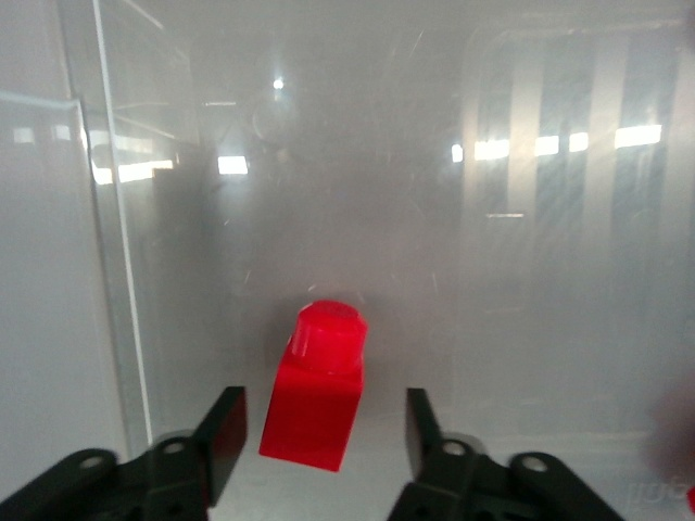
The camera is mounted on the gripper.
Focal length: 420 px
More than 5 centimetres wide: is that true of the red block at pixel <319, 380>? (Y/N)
N.
